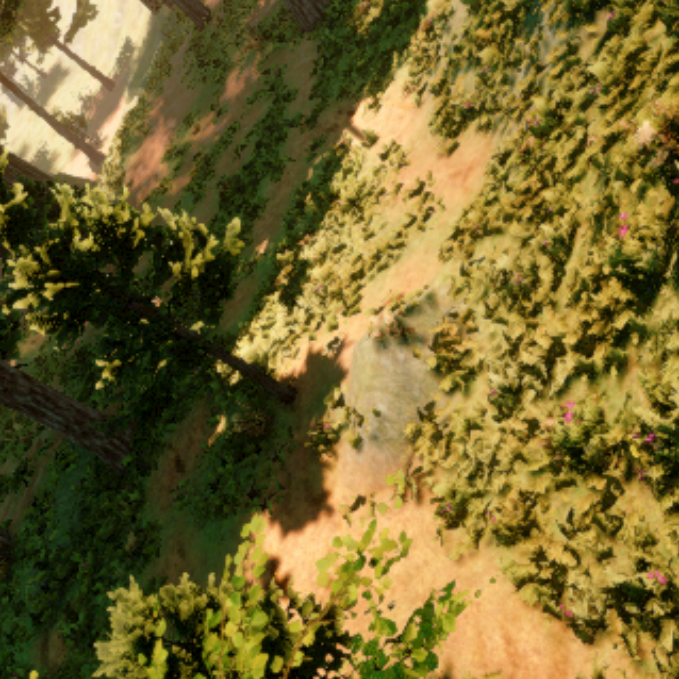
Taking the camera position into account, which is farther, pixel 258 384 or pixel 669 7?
pixel 258 384

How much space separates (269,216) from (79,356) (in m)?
8.84

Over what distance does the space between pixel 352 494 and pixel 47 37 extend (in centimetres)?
5351

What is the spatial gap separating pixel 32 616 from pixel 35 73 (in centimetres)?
7139

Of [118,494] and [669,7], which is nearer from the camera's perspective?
[669,7]

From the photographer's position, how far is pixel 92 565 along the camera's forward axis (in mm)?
13182

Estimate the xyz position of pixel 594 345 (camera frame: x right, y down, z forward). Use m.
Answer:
(2.62, 0.07, 7.04)

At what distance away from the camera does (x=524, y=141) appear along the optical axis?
9536 mm

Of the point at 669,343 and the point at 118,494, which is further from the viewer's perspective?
the point at 118,494

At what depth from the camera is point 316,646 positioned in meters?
6.35

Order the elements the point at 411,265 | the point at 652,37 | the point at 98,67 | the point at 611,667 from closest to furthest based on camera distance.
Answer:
the point at 611,667
the point at 652,37
the point at 411,265
the point at 98,67

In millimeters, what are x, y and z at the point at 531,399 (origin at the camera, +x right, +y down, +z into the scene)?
(2188, 692, 7837)

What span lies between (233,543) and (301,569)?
1.69 m

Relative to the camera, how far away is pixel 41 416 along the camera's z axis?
13413 millimetres

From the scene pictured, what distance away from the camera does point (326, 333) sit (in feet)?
38.4

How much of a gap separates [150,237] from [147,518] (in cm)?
555

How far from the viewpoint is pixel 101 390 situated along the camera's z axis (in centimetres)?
1801

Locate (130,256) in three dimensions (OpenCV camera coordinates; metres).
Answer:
(-2.99, -1.18, 9.71)

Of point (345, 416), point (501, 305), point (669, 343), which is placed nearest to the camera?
point (669, 343)

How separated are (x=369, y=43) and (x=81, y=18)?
1783 inches

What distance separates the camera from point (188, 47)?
2974 cm

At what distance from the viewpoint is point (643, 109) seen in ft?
22.1

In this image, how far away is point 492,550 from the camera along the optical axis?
24.8 ft
